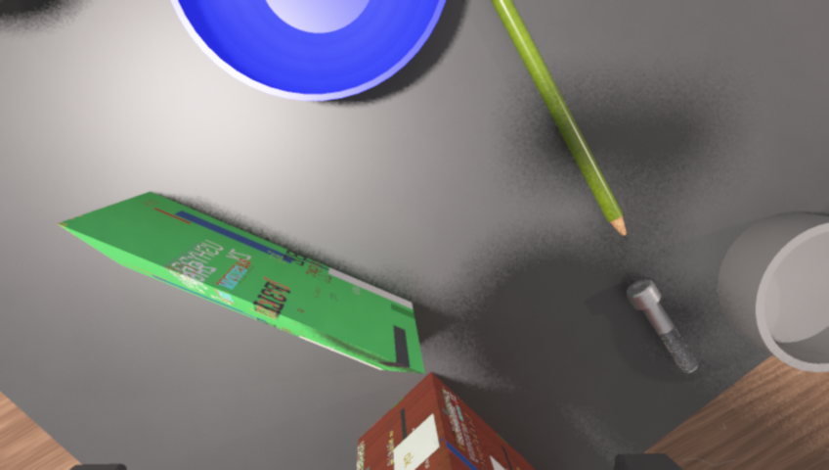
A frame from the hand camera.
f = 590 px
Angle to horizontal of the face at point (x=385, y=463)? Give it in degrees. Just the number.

90

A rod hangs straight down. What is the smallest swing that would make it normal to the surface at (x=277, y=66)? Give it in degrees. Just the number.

44

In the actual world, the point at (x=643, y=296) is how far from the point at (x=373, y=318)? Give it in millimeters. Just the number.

116

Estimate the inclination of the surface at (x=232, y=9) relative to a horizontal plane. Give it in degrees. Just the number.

36

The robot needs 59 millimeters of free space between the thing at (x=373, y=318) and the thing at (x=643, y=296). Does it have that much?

Yep

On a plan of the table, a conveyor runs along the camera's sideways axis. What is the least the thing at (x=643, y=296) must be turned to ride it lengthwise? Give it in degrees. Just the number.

55

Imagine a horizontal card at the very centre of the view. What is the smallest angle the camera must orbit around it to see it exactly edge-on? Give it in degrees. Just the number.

78

